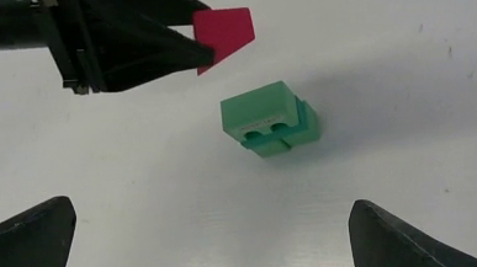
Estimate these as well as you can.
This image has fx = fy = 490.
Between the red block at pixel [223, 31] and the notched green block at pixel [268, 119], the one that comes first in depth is the red block.
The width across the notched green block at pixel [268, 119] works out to 75 millimetres.
